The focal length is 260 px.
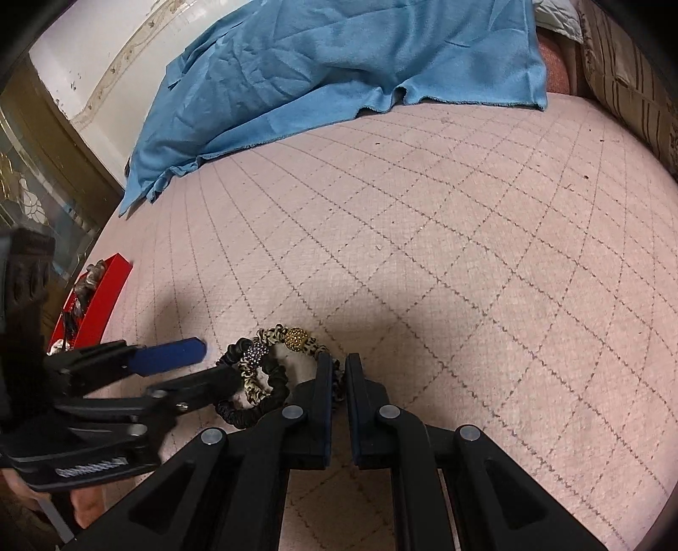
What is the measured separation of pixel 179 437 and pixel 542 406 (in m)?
0.21

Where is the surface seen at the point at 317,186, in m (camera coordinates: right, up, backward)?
(-0.016, 0.099, -0.228)

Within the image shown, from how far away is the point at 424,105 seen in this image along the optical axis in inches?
10.49

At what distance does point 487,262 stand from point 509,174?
9.4cm

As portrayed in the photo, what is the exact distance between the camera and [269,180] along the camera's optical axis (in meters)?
0.27

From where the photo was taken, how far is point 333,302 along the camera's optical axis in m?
0.15

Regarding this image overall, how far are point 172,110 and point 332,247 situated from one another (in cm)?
59.9

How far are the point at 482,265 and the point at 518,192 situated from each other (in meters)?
0.08

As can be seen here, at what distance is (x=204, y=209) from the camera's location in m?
0.30

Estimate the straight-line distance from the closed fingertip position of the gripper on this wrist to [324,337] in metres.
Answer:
0.02

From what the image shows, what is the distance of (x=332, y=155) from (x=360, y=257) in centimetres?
15.3

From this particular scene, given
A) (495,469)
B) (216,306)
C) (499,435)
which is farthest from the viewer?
(216,306)

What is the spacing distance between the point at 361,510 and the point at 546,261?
16.0 cm

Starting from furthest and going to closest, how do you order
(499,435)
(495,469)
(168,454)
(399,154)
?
1. (399,154)
2. (168,454)
3. (499,435)
4. (495,469)

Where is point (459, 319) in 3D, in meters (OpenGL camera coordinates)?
(0.062, -0.013, -0.119)

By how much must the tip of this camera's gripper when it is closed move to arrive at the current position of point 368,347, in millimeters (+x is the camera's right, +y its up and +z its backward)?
(16, 9, -1)

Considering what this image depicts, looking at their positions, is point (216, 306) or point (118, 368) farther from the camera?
point (216, 306)

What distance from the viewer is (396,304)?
0.14 m

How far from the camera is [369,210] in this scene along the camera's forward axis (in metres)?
0.18

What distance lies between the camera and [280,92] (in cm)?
33.1

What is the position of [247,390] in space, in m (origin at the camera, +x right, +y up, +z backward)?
(-0.049, -0.054, -0.132)

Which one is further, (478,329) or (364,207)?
(364,207)

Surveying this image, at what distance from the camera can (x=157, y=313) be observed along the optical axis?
21.8cm

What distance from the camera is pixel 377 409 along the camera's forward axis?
82 mm

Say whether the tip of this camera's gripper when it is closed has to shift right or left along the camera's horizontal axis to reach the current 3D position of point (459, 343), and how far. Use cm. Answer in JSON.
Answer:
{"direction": "right", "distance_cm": 5.9}

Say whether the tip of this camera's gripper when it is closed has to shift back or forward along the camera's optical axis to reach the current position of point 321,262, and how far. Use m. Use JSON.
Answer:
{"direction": "forward", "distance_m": 0.045}
